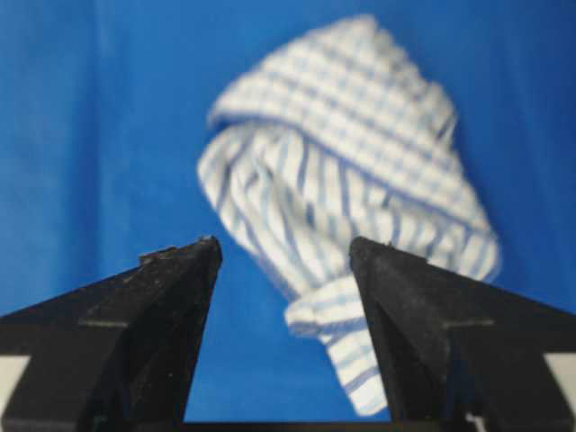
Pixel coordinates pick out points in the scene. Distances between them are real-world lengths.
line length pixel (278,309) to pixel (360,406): 7.1 cm
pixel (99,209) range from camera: 35.3 cm
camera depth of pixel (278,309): 33.9 cm
